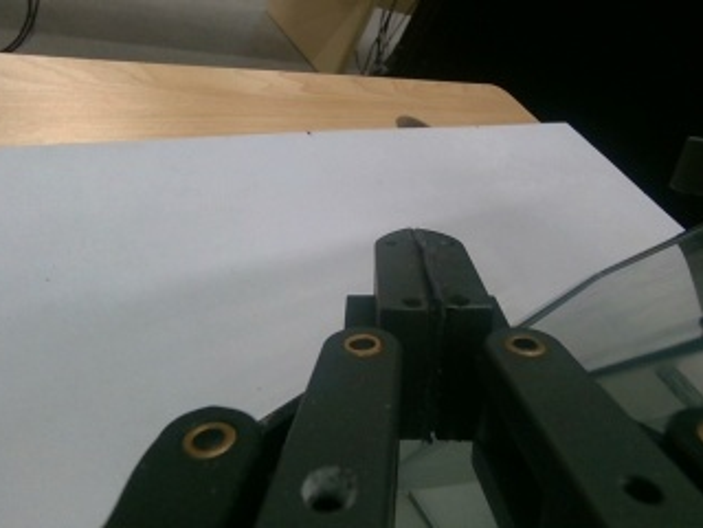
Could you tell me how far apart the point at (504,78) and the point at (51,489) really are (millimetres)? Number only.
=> 1303
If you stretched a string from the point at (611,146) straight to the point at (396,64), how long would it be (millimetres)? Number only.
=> 747
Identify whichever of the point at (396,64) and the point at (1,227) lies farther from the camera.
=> point at (396,64)
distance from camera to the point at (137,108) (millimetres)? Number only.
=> 288
